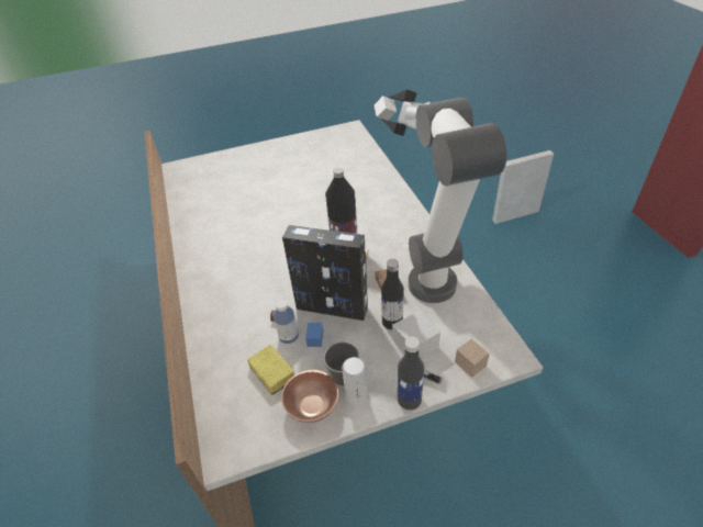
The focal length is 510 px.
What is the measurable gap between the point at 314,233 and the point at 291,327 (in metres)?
0.26

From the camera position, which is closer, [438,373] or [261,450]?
[261,450]

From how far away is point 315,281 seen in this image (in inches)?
53.42

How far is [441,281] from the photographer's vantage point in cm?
143.7

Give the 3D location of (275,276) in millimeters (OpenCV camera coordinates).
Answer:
(-237, 39, 1570)

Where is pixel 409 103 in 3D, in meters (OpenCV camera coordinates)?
(0.163, -0.451, 1.428)

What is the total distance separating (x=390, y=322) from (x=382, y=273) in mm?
191

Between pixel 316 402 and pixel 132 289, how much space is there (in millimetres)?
1784

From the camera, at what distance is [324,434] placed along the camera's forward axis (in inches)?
46.71

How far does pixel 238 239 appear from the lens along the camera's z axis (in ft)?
5.58

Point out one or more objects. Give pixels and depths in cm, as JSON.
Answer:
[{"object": "bottle", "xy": [341, 203], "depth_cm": 144.3}, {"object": "box", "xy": [327, 271], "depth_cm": 131.7}, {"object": "can", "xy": [355, 381], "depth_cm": 115.5}]

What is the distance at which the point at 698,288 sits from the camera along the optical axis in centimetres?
245.5

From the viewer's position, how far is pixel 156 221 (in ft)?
5.12

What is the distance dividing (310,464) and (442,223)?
1.18 m

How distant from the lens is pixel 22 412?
216.5 centimetres

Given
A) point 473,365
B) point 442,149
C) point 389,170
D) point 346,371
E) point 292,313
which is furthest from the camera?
point 389,170

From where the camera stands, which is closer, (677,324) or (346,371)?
(346,371)

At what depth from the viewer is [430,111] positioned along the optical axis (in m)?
1.28
